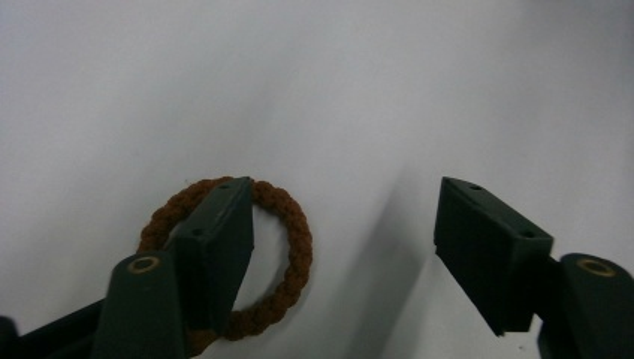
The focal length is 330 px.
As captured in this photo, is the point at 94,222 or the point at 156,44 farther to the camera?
the point at 156,44

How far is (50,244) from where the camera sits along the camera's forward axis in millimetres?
111

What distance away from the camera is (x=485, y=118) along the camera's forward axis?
0.450 feet

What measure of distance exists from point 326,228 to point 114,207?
77mm

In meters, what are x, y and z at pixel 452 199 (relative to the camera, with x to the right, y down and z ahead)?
(0.036, 0.005, 0.086)

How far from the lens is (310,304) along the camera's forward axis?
11.0cm

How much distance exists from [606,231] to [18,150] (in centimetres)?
22.7

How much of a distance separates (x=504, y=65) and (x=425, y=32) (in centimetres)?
3.9

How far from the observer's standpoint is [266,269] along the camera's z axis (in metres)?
0.112

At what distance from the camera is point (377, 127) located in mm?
133

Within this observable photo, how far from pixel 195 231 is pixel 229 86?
8.4 cm

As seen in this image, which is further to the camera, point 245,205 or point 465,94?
point 465,94

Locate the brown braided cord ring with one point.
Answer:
(289,246)

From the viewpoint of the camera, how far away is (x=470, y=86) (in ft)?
0.465

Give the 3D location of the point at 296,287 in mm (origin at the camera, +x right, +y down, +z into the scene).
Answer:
(-7, 35, 106)

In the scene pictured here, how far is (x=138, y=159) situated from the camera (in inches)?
4.84

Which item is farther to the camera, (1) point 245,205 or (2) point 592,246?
(2) point 592,246

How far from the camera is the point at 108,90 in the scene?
0.131 meters
